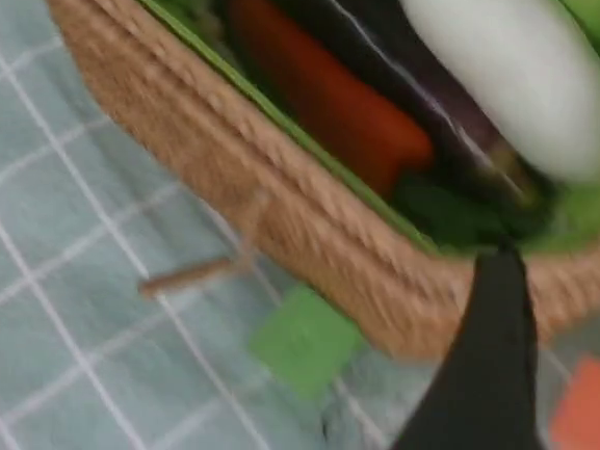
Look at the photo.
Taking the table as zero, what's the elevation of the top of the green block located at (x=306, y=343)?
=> 38 millimetres.
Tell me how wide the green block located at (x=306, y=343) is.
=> 34 millimetres.
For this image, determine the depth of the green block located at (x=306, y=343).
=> 368 millimetres.
